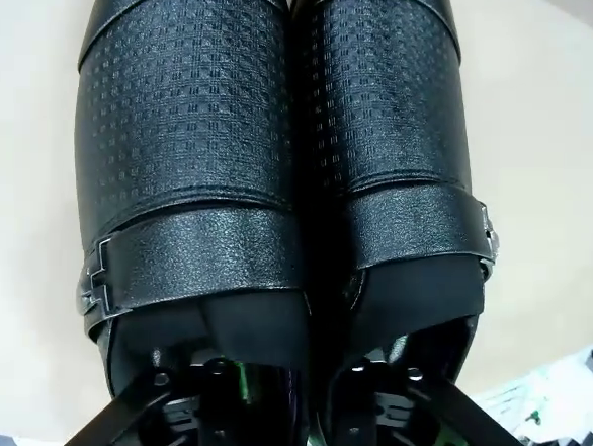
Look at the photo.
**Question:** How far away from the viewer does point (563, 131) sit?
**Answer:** The depth is 8.6 inches.

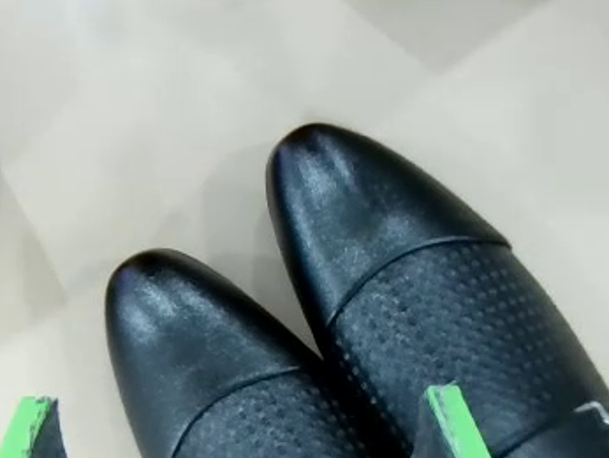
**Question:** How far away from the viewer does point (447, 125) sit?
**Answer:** The depth is 10.6 inches.

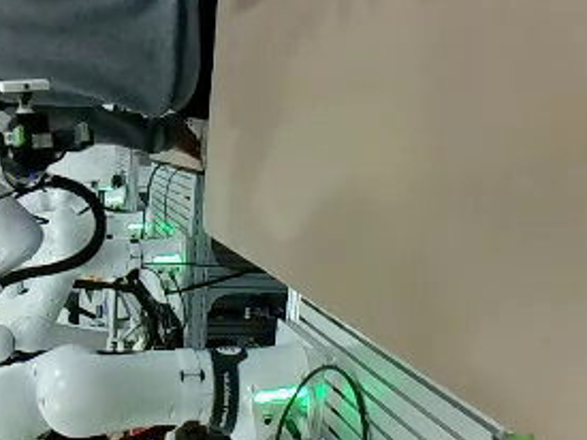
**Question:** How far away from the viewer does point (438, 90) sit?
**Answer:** The depth is 20.6 inches.

